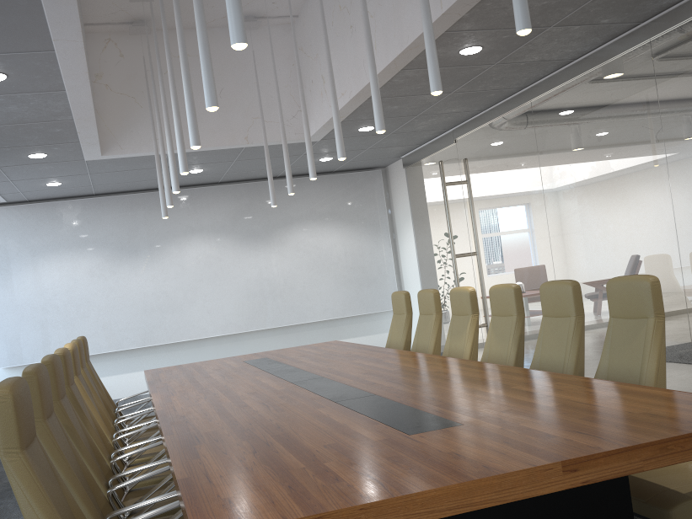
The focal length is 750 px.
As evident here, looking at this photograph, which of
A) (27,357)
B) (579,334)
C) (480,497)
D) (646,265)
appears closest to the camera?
(480,497)

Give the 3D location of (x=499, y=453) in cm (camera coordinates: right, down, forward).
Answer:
(57, 72, 278)

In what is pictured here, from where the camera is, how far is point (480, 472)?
2565 mm

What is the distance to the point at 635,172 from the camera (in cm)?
710

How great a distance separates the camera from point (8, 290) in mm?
11323

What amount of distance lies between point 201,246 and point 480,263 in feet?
15.3

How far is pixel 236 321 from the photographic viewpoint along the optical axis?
12294 millimetres

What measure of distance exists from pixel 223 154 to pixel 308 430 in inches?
272

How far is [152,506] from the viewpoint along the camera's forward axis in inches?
168

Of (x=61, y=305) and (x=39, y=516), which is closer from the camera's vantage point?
(x=39, y=516)

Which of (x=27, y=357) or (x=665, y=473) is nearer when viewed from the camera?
(x=665, y=473)

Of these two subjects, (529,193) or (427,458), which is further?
(529,193)

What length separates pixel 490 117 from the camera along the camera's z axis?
9.49 m

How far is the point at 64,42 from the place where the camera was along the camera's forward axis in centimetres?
512

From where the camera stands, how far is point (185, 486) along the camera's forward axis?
2881mm

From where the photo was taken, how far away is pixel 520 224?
9172mm

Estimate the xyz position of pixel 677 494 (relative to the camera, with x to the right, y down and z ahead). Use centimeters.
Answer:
(149, 106, 340)

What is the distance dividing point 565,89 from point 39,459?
264 inches

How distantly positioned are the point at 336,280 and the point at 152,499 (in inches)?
371

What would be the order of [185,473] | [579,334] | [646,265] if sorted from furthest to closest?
1. [646,265]
2. [579,334]
3. [185,473]

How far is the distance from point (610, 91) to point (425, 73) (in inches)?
70.0

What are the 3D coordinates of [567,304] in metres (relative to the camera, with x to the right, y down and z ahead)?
(1.54, 0.32, 5.25)

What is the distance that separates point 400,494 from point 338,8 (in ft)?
21.4
